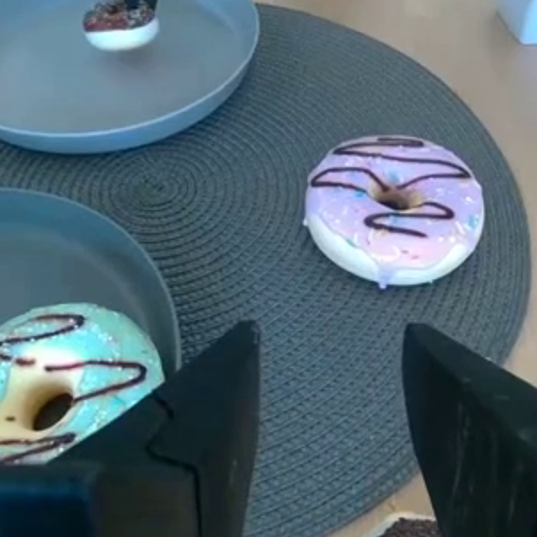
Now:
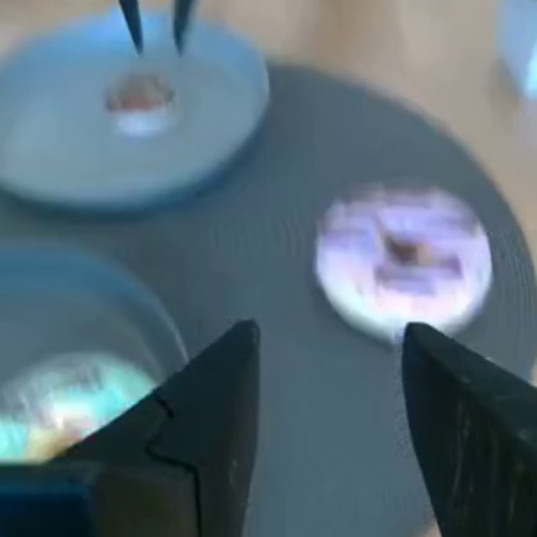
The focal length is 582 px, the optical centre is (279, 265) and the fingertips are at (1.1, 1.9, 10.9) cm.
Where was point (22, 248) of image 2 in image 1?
[0, 188]
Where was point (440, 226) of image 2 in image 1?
[432, 173]
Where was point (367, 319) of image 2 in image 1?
[357, 264]
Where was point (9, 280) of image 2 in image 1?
out of view
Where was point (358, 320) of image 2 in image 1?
[348, 266]
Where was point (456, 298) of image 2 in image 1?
[449, 243]
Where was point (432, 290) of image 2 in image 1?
[425, 235]
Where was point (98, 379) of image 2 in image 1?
[81, 325]
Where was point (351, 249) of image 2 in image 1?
[341, 194]
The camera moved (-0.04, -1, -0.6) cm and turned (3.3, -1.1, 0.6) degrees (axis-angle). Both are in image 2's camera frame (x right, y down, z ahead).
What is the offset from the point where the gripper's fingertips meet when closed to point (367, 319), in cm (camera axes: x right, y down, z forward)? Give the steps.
In image 1: (357, 264)
Lens distortion: small
Without the rotation = (357, 264) rotated by (-3.3, 1.1, -0.6) degrees = (369, 297)
Disparity in y = 297 - 319 = -22 px
Pixels from centre = 297 - 265 = 32 px
Depth = (focal length * move down - pixels from centre * move ahead) / disparity = (582 * (-1) - 32 * (-0.6)) / (-22) = (-582 - (-19.2)) / (-22) = -562.8 / (-22) = 25.6 cm
Right of the camera = (x - centre x) * depth / focal length = (367 - 279) * 25.6 / 582 = 3.9 cm
Down from the camera = (y - centre y) * depth / focal length = (319 - 265) * 25.6 / 582 = 2.4 cm
Offset = (right, down, depth) - fingertips = (3.9, 2.4, 25.6) - (1.1, 1.9, 10.9) = (2.8, 0.5, 14.7) cm
Would closing now pinch that exact spot? no
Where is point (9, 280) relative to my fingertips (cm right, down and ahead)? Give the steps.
In image 1: out of view, so can't triangulate
Depth: about 28.0 cm
Right of the camera = (x - centre x) * depth / focal length = (9 - 279) * 28.0 / 582 = -13.0 cm
Down from the camera = (y - centre y) * depth / focal length = (280 - 265) * 28.0 / 582 = 0.7 cm
Offset = (right, down, depth) - fingertips = (-13.0, 0.7, 28.0) - (1.1, 1.9, 10.9) = (-14.1, -1.2, 17.1) cm
Would closing now pinch that exact spot? no
